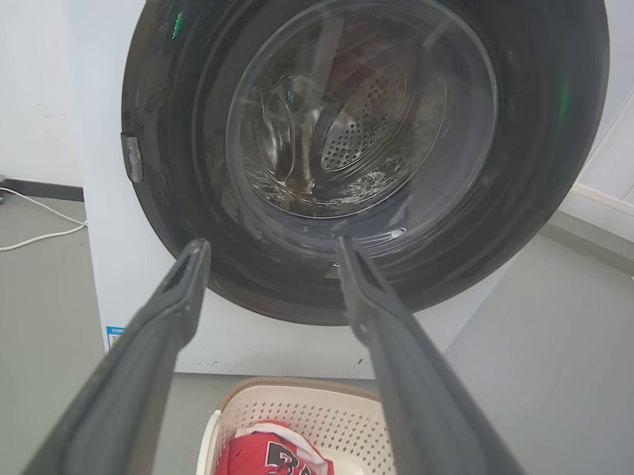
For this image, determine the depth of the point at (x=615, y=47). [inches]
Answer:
Maybe 14.7 inches.
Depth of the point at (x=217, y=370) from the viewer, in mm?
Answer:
That's 594 millimeters.
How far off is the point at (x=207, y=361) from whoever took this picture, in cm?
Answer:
57.2 centimeters or so.
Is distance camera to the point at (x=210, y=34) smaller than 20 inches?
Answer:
Yes
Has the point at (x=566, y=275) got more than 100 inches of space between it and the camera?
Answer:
No
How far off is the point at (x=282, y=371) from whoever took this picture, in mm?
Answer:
624 millimeters, roughly.
